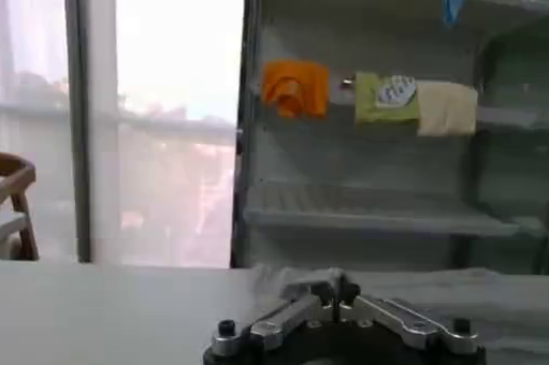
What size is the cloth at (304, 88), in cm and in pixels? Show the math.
Real span ~ 17.9 cm
Endpoints: (262, 88), (328, 88)
Span in the image = 328 - 262 = 66 px
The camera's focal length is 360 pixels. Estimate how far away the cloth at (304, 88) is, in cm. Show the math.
Depth = focal length * real span / span in the image = 360 * 17.9 / 66 = 97.6 cm
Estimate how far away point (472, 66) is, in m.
1.44
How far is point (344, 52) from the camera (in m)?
1.35
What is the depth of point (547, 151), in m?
1.47
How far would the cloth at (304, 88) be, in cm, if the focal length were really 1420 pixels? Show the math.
Depth = focal length * real span / span in the image = 1420 * 17.9 / 66 = 385.1 cm
